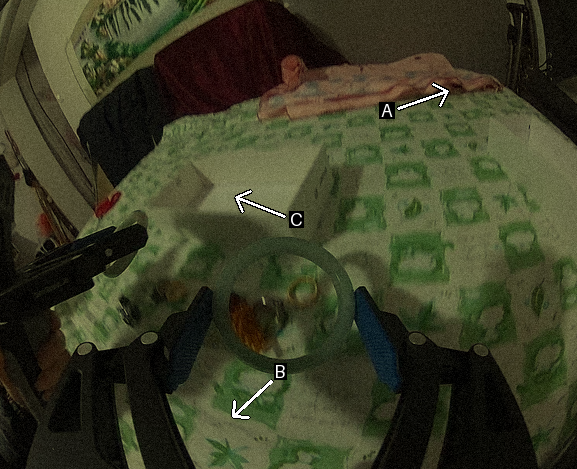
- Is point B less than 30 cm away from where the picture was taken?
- yep
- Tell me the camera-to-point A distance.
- 31.0 cm
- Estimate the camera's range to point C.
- 26.8 cm
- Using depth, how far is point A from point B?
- 53.9 cm
